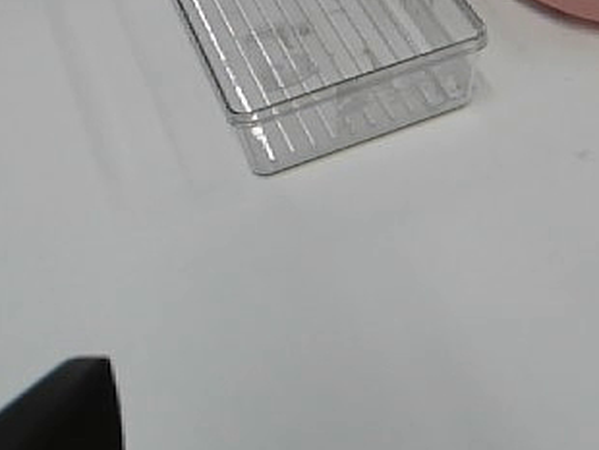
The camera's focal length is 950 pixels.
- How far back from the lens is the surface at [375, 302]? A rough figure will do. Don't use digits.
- Seventeen inches
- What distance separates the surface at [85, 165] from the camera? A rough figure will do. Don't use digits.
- Nineteen inches
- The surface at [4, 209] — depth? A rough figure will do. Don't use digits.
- Nineteen inches
